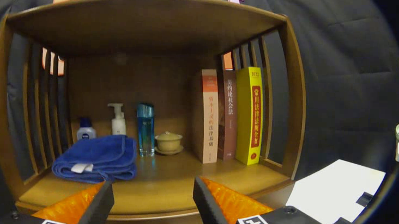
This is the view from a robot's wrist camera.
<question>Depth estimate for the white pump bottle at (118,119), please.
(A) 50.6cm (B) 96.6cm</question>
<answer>(A) 50.6cm</answer>
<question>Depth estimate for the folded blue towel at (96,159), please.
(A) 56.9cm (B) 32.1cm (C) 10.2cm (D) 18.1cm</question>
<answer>(B) 32.1cm</answer>
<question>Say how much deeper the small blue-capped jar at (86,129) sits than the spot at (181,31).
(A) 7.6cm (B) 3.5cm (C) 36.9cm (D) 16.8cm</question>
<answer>(A) 7.6cm</answer>
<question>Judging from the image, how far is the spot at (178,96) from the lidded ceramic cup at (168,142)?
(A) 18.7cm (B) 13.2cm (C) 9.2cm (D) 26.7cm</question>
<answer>(A) 18.7cm</answer>
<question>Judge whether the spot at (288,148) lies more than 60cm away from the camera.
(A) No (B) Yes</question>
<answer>(A) No</answer>
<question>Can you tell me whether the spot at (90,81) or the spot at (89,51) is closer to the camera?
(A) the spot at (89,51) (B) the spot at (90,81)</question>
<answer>(A) the spot at (89,51)</answer>
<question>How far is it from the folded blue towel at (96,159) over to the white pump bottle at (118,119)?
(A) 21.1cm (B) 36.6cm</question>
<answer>(A) 21.1cm</answer>
